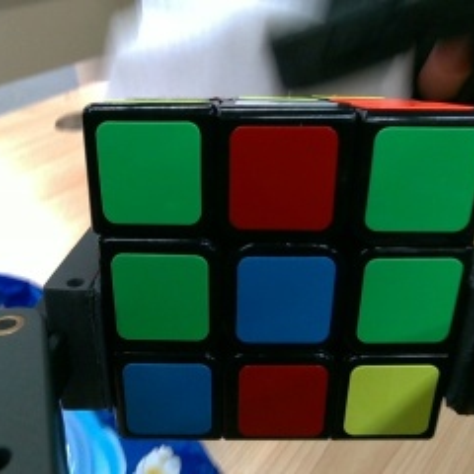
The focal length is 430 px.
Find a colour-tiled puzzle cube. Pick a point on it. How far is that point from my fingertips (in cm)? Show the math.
Where the fingertips would meet: pixel (256, 244), depth ≈ 11.2 cm
Colour-tiled puzzle cube: pixel (287, 208), depth ≈ 6.5 cm
Forward = object depth - fingertip depth = 6.5 - 11.2 = -4.7 cm
Right of the fingertips ≈ 0.1 cm
Down from the fingertips ≈ -0.6 cm
Total distance = √(forward² + right² + down²) = √((-4.7)² + 0.1² + (-0.6)²) = 4.7 cm
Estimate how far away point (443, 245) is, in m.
0.07
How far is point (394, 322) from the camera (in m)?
0.07
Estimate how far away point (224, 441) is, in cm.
18.5
